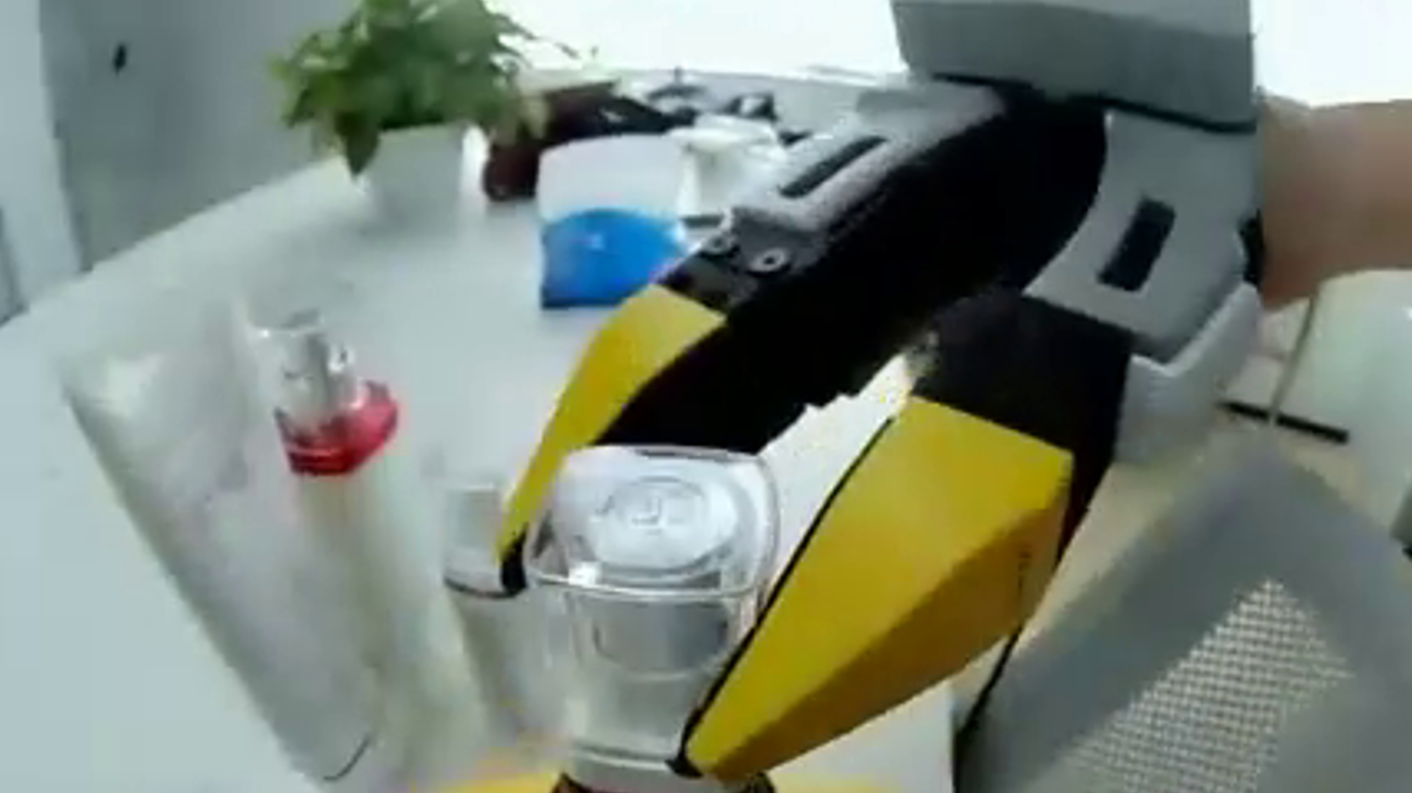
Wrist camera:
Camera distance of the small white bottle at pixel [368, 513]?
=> It's about 19.9 cm away.
